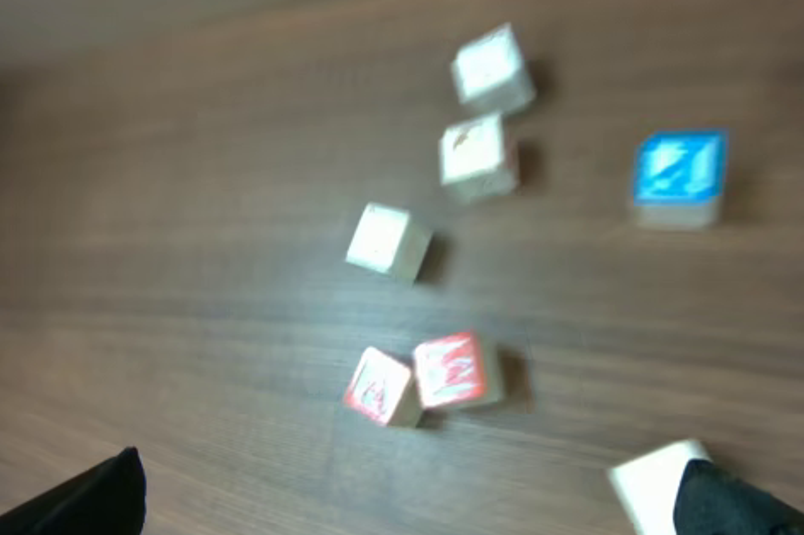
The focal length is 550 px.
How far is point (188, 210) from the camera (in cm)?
41.2
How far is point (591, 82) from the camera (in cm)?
29.1
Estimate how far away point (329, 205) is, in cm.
35.1
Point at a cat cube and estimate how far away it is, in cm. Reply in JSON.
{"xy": [493, 82], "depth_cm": 28.3}
